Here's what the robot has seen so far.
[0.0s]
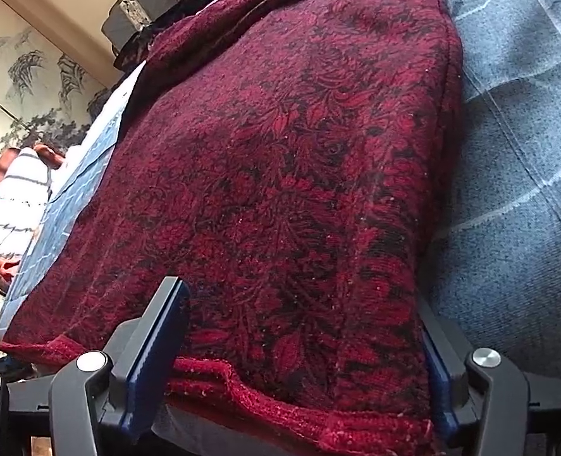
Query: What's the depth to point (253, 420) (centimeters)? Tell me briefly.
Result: It's about 11.7cm away.
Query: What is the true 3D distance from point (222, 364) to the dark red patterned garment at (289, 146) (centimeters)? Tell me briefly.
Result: My estimate is 9.6cm.
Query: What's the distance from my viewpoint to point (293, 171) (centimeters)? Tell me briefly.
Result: I'd estimate 16.0cm.
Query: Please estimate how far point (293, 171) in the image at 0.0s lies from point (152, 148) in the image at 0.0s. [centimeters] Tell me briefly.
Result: It comes to 18.8cm.
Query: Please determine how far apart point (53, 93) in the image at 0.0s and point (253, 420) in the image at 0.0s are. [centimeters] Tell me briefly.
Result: Close to 240.0cm.
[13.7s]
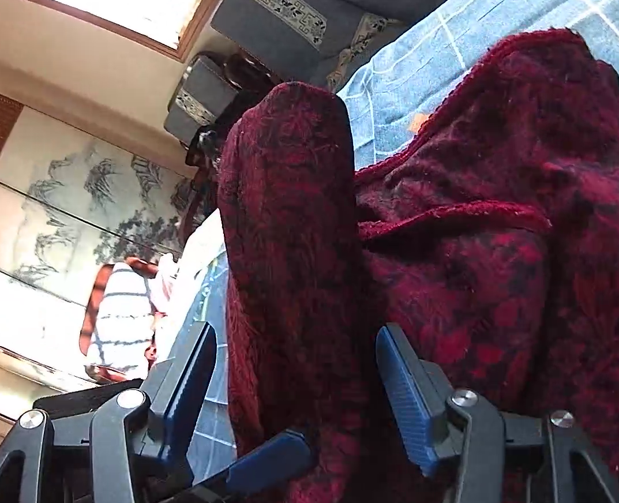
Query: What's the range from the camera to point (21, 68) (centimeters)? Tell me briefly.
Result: Estimated at 144.5cm.
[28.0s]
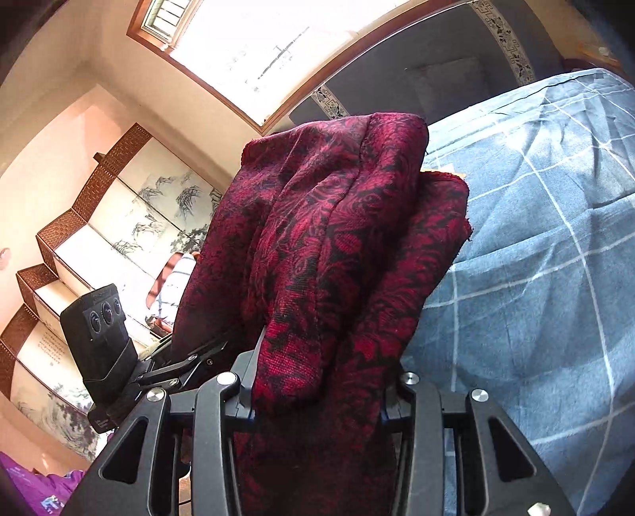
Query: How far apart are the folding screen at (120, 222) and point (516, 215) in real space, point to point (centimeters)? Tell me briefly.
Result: Roughly 243.7cm in a straight line.
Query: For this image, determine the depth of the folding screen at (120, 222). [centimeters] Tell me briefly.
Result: Depth: 161.5cm.
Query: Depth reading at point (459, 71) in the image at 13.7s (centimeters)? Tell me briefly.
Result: Maybe 24.5cm.
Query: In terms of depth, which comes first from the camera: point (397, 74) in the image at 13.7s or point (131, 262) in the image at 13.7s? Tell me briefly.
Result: Point (397, 74) in the image at 13.7s.
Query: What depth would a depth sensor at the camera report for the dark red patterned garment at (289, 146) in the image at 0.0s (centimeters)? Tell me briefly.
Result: Its depth is about 16.9cm.
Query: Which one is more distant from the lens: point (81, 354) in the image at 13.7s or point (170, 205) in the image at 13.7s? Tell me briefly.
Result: Point (170, 205) in the image at 13.7s.
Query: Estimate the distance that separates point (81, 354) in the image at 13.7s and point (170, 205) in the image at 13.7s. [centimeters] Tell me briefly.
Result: Straight line: 105.4cm.
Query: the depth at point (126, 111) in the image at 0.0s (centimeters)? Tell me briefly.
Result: Somewhere near 47.5cm.
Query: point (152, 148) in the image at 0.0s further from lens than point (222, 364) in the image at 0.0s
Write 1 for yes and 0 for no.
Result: 1
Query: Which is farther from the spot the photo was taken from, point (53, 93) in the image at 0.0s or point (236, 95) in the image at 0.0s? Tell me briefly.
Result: Point (53, 93) in the image at 0.0s lies farther out.
